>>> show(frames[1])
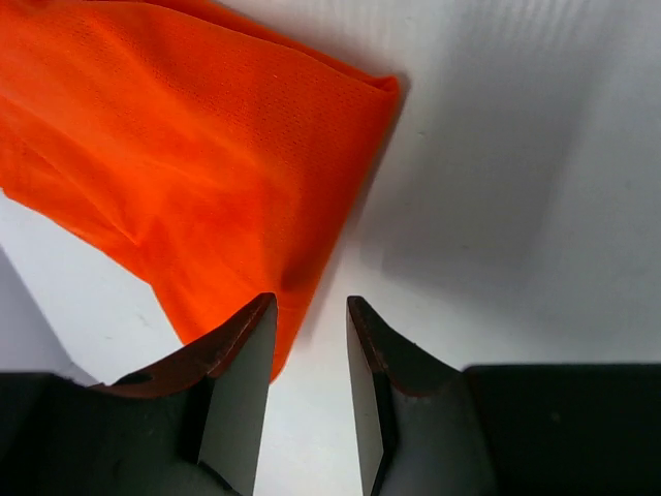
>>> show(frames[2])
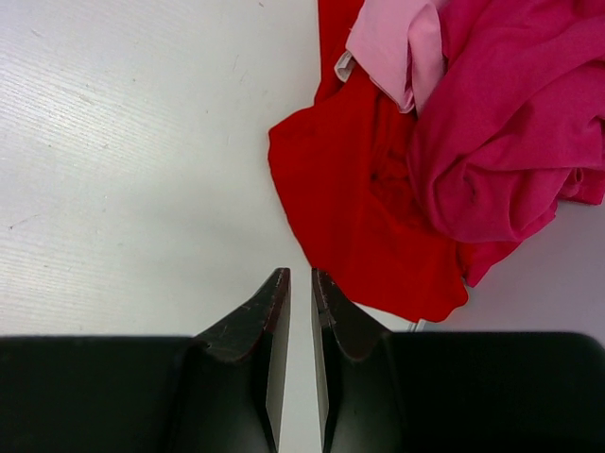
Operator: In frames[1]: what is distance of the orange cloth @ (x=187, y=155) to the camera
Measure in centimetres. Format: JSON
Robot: {"value_cm": 15.6}
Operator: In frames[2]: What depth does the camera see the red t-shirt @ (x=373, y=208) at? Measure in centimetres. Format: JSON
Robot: {"value_cm": 33.6}
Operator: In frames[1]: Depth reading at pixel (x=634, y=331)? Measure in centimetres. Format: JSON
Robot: {"value_cm": 11.7}
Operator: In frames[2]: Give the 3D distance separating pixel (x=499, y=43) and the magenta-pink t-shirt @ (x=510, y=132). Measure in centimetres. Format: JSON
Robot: {"value_cm": 6.9}
